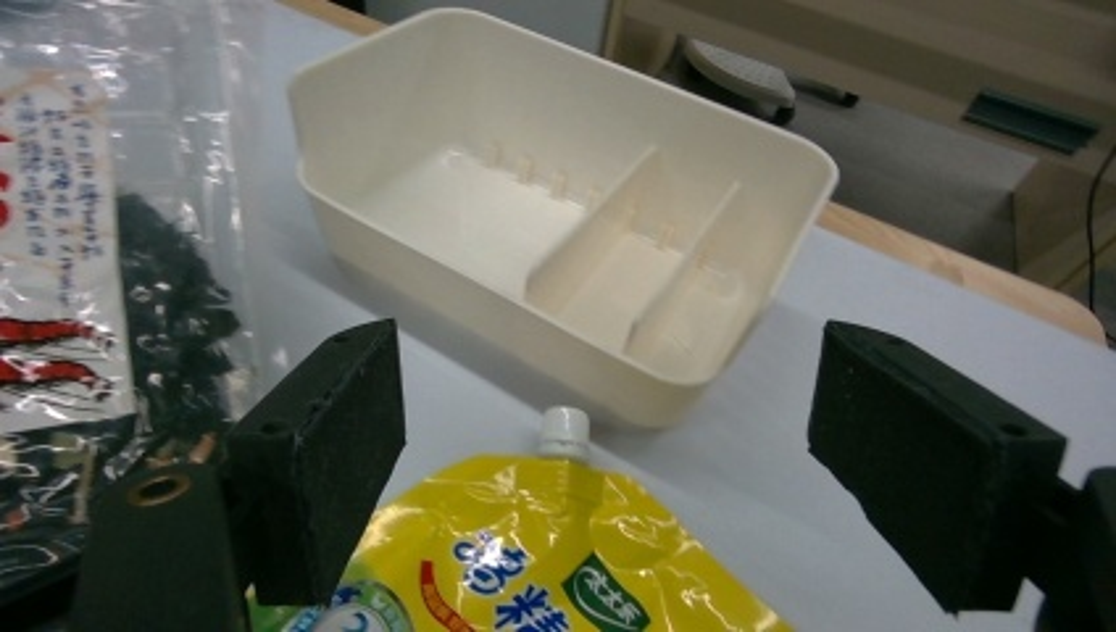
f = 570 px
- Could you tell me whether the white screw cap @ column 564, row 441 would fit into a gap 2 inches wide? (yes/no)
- yes
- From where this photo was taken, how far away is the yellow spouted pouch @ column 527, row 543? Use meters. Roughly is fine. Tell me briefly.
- Measured from the camera, the yellow spouted pouch @ column 527, row 543 is 0.21 meters away.
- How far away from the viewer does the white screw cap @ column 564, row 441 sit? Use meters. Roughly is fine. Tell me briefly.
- The camera sees the white screw cap @ column 564, row 441 at a depth of 0.23 meters.
